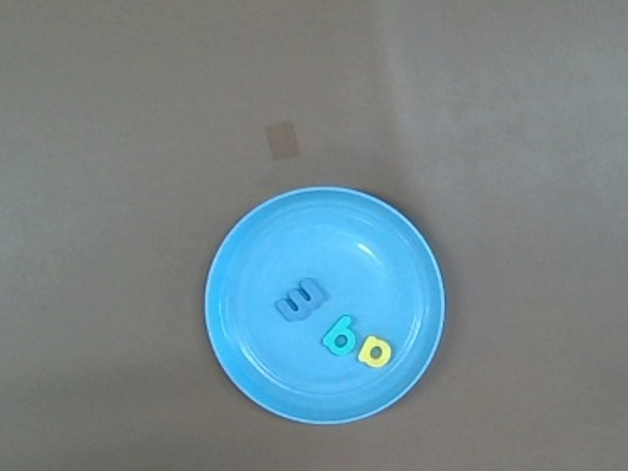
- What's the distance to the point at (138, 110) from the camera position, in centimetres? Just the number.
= 57.0
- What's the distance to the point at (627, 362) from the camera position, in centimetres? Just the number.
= 54.7
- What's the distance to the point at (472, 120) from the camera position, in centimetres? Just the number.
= 55.5
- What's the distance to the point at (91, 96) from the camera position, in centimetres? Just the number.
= 57.3
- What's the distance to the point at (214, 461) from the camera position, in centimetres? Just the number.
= 56.8
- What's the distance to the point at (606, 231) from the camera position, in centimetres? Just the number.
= 54.8
